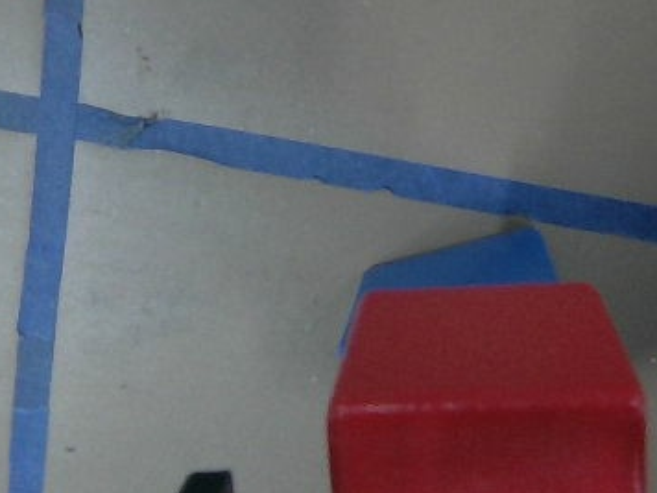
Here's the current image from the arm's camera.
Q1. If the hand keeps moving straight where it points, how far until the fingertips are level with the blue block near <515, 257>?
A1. About 0.049 m.

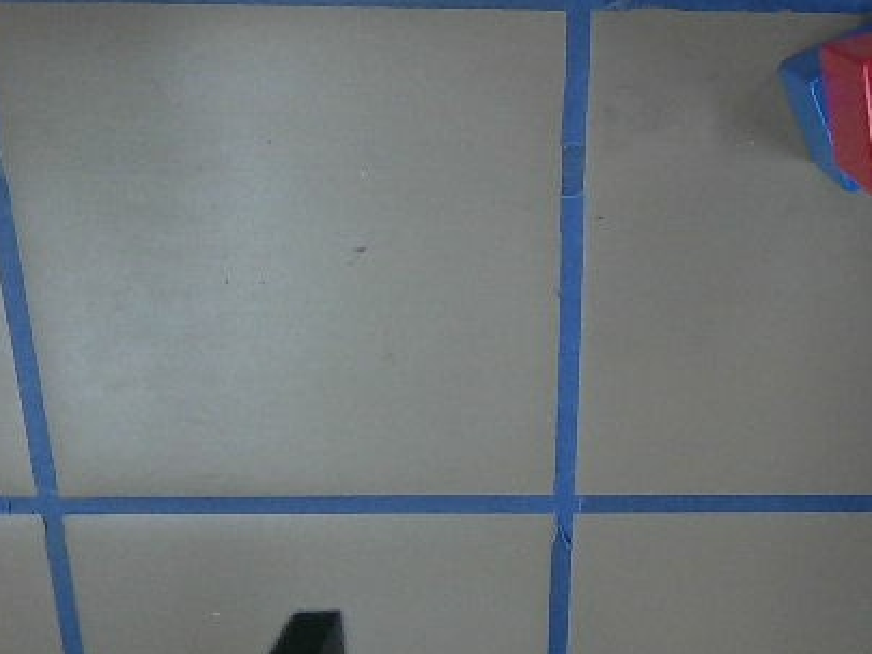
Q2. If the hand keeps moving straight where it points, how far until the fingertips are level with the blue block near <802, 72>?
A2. About 0.250 m.

